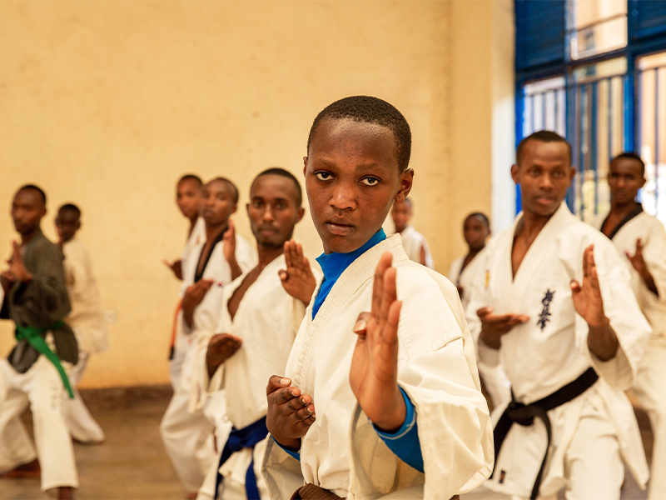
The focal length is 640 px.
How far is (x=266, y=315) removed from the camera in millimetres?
2646

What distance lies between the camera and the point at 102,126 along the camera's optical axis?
20.9ft

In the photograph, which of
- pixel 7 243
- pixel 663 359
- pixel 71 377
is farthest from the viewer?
pixel 7 243

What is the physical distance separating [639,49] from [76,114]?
17.1 ft

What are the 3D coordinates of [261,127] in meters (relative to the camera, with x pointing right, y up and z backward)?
(-0.75, 1.30, -6.71)

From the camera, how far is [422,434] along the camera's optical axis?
0.93 m

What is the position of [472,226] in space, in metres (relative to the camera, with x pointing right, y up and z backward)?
(1.31, 0.22, -5.96)

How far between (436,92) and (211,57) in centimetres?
251

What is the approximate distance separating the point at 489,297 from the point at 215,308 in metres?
1.98

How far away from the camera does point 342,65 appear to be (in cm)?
689

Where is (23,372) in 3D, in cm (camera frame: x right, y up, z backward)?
(-199, -79, -409)

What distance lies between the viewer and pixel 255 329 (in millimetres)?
2658

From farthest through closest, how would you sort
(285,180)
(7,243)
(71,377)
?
(7,243) → (71,377) → (285,180)

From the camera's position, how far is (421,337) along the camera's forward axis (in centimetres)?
107

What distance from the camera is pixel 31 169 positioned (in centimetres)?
621

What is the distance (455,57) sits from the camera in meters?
7.07

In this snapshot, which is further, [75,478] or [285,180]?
[75,478]

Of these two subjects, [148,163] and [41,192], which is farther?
[148,163]

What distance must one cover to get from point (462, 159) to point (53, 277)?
4.55 m

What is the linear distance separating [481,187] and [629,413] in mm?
4340

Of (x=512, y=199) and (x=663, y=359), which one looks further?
(x=512, y=199)

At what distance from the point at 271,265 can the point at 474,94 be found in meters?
4.70

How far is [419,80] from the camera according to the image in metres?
7.15
